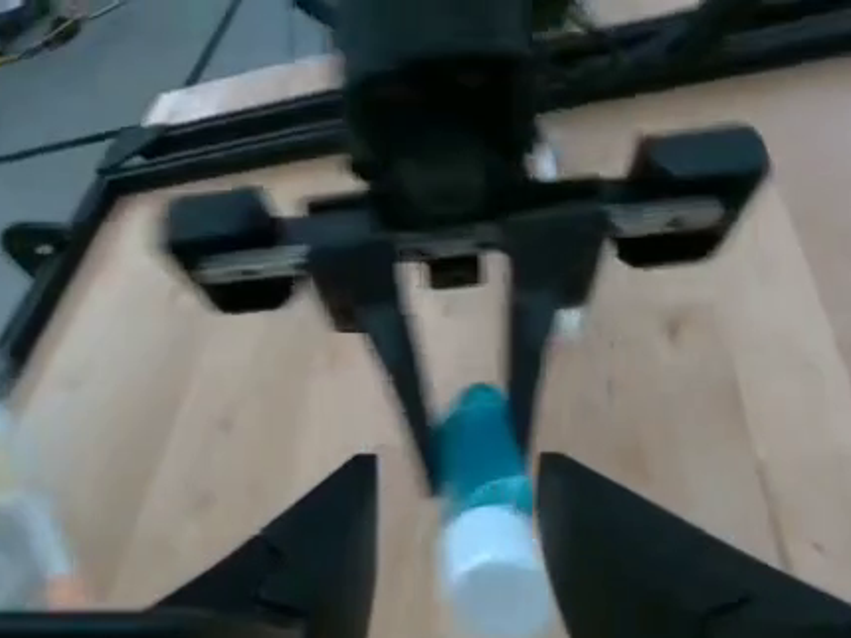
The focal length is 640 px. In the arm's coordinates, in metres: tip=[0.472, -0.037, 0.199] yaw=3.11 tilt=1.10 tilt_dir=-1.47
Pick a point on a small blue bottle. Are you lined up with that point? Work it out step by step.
Small blue bottle: pixel (497, 591)
Where the gripper would land if it went straight down: (483, 549)
Error right in the image ≈ 0.001 m
Error up in the image ≈ -0.008 m
Image right, in the arm's axes = (cos(yaw), sin(yaw)) = (cos(3.11), sin(3.11)) = (-1.000, 0.032)
Image up, in the arm's axes = (-sin(yaw), cos(yaw)) = (-0.032, -1.000)
Move = error right × image right + error up × image up = 0.001 × (-1.000, 0.032) + (-0.008) × (-0.032, -1.000) = (-0.001, 0.008) m
Goal = tip + move = (0.472, -0.037) + (-0.001, 0.008) = (0.471, -0.029) m
Length of the move = √((-0.001)² + 0.008²) = 0.008 m
Lined up (within 0.02 m)? 0.008 < 0.02, so yes
